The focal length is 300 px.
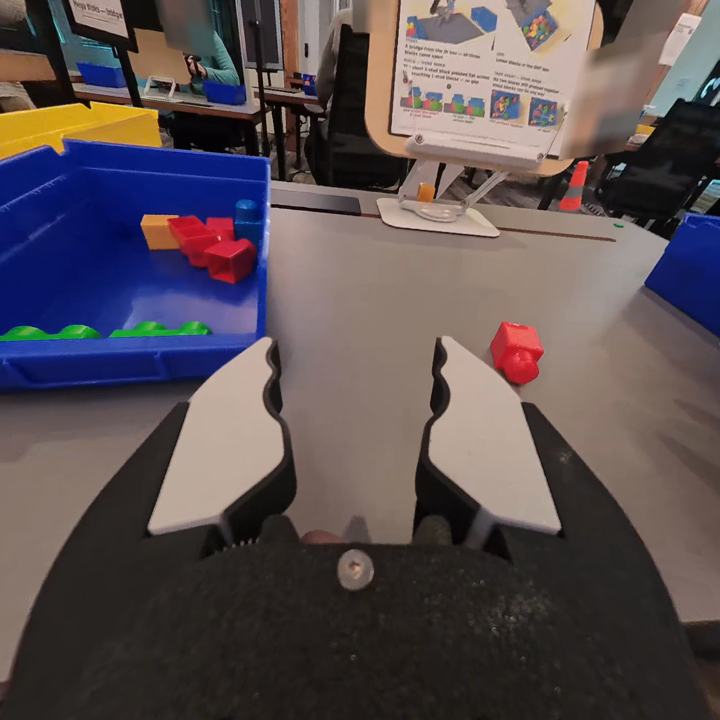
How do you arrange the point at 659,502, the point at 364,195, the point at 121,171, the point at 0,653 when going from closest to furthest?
1. the point at 0,653
2. the point at 659,502
3. the point at 121,171
4. the point at 364,195

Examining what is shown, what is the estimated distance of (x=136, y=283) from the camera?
12.58 inches

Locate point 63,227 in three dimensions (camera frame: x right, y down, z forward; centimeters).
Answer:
(-29.4, -13.1, 29.9)

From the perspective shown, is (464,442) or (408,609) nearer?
(408,609)

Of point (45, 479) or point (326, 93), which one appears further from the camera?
point (326, 93)

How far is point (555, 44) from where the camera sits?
0.436 m

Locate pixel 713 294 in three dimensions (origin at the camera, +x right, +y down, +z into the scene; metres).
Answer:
(0.450, -0.083, 0.385)

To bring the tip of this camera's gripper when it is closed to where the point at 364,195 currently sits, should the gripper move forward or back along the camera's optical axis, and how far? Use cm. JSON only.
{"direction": "forward", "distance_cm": 52.5}

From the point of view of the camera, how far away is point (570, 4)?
1.406ft

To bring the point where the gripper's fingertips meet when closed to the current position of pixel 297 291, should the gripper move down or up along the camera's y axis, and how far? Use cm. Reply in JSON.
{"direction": "up", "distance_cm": 6.9}

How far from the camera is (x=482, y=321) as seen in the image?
0.348 m

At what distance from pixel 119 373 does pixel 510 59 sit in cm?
62.2

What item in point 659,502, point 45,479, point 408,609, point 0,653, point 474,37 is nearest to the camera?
point 408,609

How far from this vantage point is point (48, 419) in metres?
0.199

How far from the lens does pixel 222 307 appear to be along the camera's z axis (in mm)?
306

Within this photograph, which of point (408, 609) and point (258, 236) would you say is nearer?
point (408, 609)

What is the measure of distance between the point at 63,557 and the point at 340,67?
188.7 centimetres

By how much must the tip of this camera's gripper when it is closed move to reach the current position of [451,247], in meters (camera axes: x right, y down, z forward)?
(0.153, -0.177, 0.359)

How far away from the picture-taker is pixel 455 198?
3.543 m

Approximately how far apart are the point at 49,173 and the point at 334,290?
29.6 cm

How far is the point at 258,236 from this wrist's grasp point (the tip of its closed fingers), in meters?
0.313

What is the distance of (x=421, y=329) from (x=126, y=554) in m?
0.295

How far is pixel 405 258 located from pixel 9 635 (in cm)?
46.9

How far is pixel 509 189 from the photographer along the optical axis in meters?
4.233

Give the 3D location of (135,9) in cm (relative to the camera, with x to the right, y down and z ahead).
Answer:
(-123.6, -192.9, 166.1)

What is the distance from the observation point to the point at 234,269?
329 millimetres

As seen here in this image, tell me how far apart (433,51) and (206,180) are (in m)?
0.361
